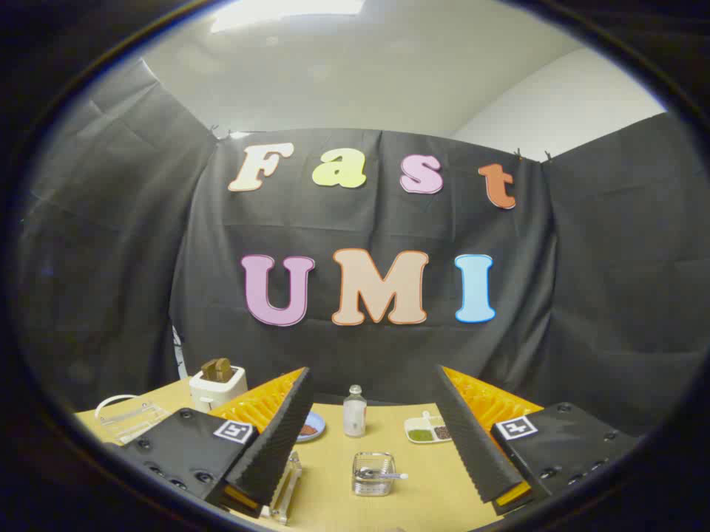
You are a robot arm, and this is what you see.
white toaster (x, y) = (215, 389)
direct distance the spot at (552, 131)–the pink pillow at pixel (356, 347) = no pink pillow in view
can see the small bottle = true
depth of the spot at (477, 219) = 38.9 inches
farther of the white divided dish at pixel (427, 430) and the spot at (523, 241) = the spot at (523, 241)
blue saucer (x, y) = (311, 428)
